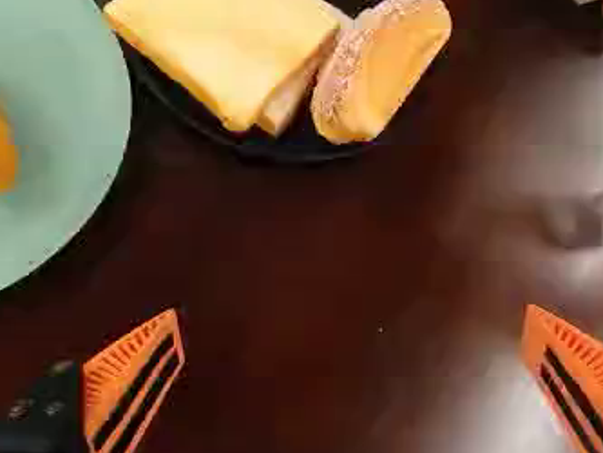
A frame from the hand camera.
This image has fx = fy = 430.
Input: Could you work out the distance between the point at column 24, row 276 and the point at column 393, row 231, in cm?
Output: 23.4cm
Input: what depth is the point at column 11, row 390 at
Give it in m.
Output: 0.265m
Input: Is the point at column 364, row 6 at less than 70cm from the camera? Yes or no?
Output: yes
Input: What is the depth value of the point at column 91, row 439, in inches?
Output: 5.0in
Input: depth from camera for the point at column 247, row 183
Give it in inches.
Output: 12.3in
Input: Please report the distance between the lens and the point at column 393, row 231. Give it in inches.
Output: 12.8in
